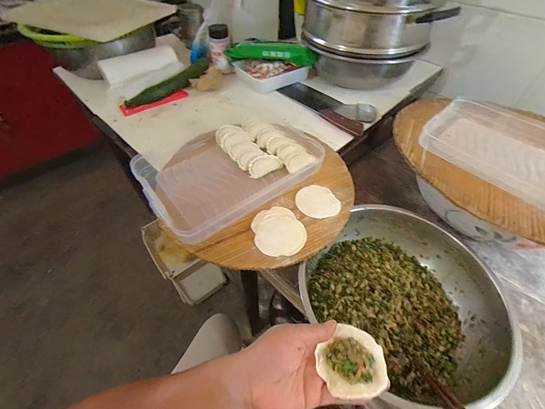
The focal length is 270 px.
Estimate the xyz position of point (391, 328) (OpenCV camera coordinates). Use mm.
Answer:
(187, 196, 421)

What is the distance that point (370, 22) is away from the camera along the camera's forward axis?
0.631 metres

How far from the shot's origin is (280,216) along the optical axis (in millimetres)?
439

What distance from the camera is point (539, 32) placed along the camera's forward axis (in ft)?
2.201

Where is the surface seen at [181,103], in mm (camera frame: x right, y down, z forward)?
(-234, -262, 691)

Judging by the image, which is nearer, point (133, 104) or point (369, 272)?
point (369, 272)

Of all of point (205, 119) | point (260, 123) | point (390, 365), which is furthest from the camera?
point (205, 119)

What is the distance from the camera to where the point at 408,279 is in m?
0.470

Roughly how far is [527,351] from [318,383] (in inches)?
16.16

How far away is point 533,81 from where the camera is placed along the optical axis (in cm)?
72.0

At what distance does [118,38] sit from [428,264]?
0.899 meters

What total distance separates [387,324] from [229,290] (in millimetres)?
908

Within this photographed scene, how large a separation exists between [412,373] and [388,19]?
729 millimetres

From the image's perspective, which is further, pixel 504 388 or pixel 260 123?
pixel 260 123

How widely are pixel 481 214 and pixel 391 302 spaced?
0.201 m

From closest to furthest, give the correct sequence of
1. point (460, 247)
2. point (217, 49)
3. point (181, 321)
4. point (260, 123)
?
point (460, 247) < point (260, 123) < point (217, 49) < point (181, 321)

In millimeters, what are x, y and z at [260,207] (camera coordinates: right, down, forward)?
(-21, 5, 455)

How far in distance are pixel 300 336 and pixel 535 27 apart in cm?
94.5

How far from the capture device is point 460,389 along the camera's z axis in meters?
0.363

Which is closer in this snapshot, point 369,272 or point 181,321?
point 369,272

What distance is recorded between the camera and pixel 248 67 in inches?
29.39

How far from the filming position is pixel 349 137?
1.988 ft

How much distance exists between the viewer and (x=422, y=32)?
0.663 m
